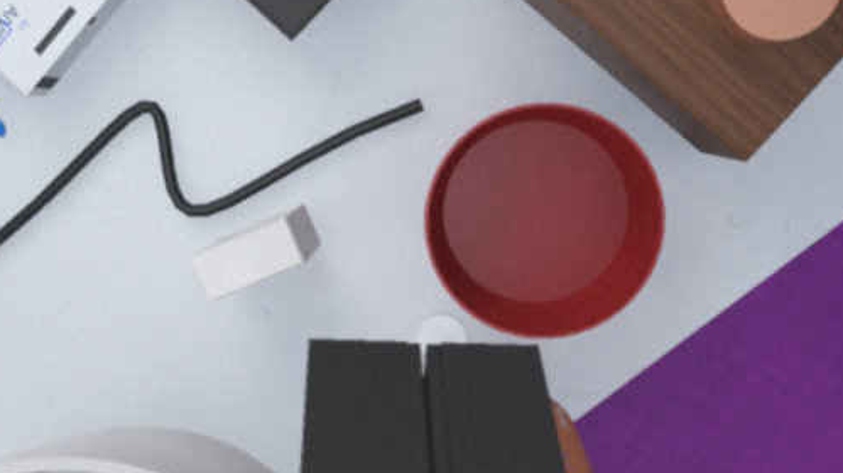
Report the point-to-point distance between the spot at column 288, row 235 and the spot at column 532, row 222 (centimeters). 10.5
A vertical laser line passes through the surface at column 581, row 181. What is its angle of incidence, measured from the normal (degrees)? 0
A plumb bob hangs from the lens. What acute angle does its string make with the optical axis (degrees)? 7
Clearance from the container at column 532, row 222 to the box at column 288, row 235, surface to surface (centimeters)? 4.2
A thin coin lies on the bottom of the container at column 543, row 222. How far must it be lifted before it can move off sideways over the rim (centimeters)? 3.8
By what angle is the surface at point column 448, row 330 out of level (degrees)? 0
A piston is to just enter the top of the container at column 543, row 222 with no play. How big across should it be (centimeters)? 8.2
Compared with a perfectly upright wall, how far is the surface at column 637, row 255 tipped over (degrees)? 9
